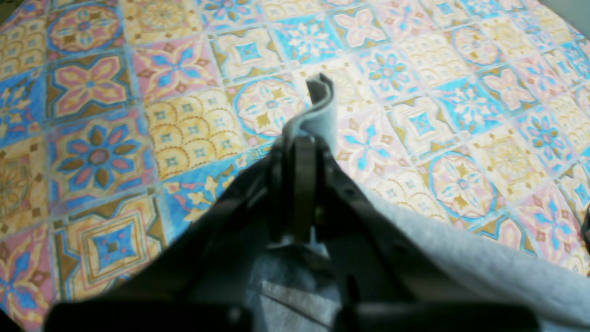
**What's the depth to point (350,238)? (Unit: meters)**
Depth: 0.077 meters.

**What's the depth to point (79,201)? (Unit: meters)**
Depth: 0.229 meters.

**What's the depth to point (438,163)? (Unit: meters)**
Depth: 0.302 meters.

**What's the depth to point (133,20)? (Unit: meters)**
Depth: 0.322 meters.

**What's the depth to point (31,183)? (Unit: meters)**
Depth: 0.230 meters.

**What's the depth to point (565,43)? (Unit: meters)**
Depth: 0.438 meters.

